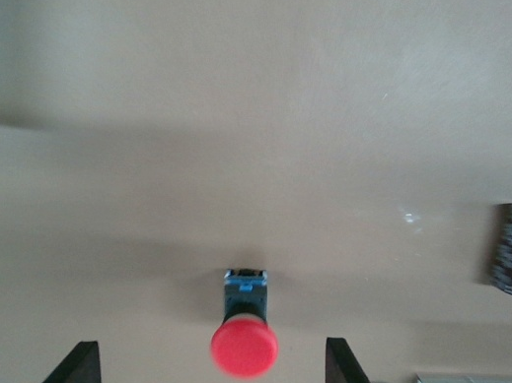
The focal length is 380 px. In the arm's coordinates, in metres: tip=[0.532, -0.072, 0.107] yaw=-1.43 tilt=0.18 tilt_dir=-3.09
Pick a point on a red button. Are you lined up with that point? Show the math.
Red button: at (245, 336)
Spot straight below the gripper: (227, 246)
Error right in the image ≈ 0.012 m
Error up in the image ≈ -0.026 m
Image right, in the arm's axes = (cos(yaw), sin(yaw)) = (cos(-1.43), sin(-1.43)) = (0.140, -0.990)
Image up, in the arm's axes = (-sin(yaw), cos(yaw)) = (0.990, 0.140)
Move = error right × image right + error up × image up = 0.012 × (0.140, -0.990) + (-0.026) × (0.990, 0.140) = (-0.024, -0.016) m
New position = tip + move = (0.532, -0.072) + (-0.024, -0.016) = (0.508, -0.088) m
Length of the move = √((-0.024)² + (-0.016)²) = 0.029 m
Lined up (within 0.02 m)? 0.029 ≥ 0.02, so no
